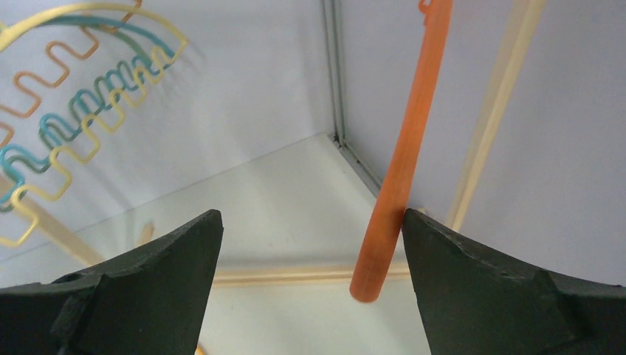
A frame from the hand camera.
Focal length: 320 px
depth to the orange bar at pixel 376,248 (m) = 0.142
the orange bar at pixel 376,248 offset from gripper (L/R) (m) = 0.029 to the right
